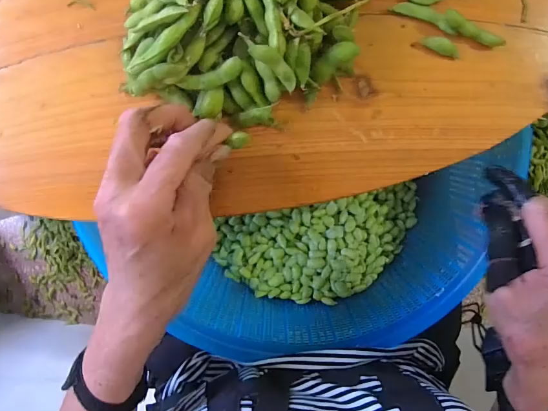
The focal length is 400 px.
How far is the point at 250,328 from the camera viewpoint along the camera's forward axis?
344 millimetres

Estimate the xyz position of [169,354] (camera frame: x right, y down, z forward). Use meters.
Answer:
(-0.114, 0.163, 0.402)

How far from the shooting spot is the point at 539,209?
0.692ft

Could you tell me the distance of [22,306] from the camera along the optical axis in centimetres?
102.8

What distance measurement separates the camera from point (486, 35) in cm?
23.4

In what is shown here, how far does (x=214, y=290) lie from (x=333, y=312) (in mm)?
117

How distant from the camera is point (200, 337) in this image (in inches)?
12.61

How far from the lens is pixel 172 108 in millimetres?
223

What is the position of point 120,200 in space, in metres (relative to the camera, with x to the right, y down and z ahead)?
(-0.080, -0.003, 0.196)

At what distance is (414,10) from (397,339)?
262 millimetres

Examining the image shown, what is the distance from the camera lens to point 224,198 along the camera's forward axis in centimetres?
26.7

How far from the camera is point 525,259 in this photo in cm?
21.7

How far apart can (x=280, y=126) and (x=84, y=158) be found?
144 millimetres

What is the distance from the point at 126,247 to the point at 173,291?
39 mm

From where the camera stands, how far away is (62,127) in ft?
0.860

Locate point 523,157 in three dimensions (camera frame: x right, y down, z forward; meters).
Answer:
(0.224, -0.044, 0.304)
